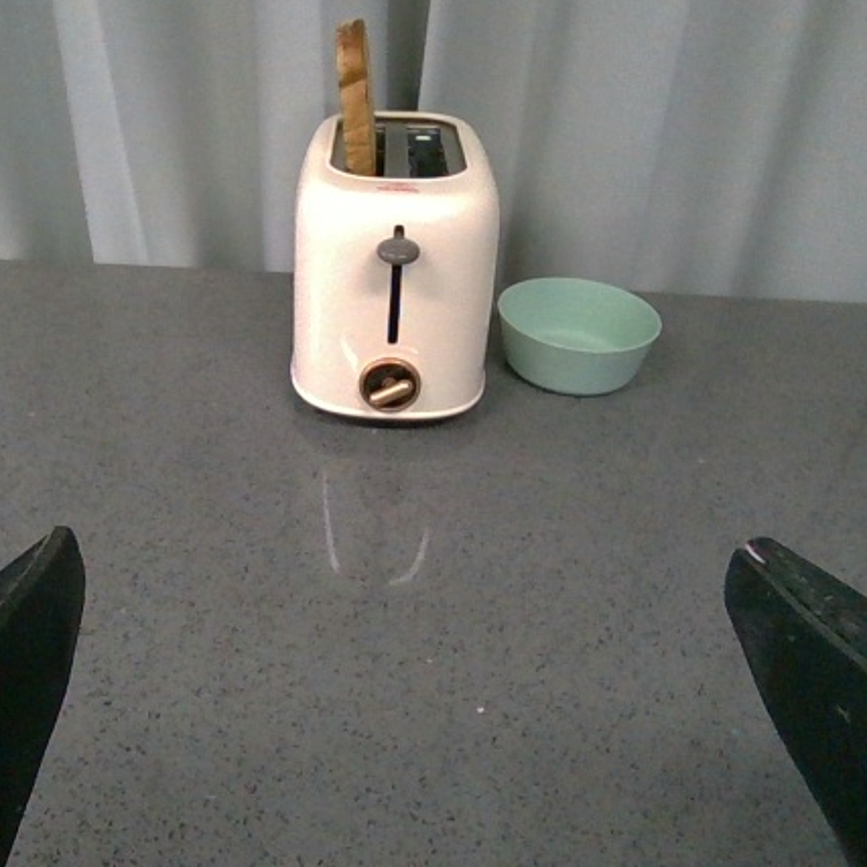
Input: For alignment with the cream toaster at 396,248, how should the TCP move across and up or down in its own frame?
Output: 3.2 centimeters to the right and 9.1 centimeters down
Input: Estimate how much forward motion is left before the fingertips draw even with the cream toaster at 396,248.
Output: 36.1 centimeters
